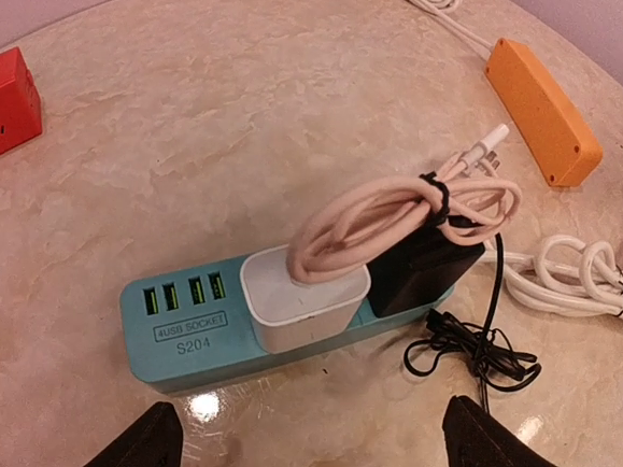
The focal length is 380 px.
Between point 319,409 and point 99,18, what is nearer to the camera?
point 319,409

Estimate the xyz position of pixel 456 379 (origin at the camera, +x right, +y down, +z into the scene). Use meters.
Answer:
(0.078, 0.078, 0.183)

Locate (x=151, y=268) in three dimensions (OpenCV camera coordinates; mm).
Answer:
(-89, 19, 197)

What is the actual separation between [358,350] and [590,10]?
0.706m

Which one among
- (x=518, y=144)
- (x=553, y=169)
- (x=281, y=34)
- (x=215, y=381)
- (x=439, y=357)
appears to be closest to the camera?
(x=215, y=381)

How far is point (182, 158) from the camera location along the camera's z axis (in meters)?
0.241

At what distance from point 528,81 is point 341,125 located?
0.179 metres

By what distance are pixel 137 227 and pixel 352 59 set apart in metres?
0.239

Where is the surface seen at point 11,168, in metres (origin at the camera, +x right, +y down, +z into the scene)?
(-0.226, -0.049, 0.222)

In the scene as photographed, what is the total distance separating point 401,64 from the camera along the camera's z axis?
0.332 metres

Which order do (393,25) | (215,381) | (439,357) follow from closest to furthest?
(215,381) < (439,357) < (393,25)

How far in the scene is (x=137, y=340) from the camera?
14.7 centimetres

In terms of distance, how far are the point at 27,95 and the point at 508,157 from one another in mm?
382

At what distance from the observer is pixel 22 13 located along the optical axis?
300 mm

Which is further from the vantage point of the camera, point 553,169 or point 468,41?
point 468,41

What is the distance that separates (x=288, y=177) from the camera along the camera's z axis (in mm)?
241

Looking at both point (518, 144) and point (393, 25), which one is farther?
point (393, 25)

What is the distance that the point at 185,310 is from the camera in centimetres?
15.7

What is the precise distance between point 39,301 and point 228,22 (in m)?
0.313

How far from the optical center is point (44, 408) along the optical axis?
148mm

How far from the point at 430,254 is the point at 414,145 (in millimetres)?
162

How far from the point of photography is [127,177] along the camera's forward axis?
22.8 centimetres

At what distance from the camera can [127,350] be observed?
0.145 m
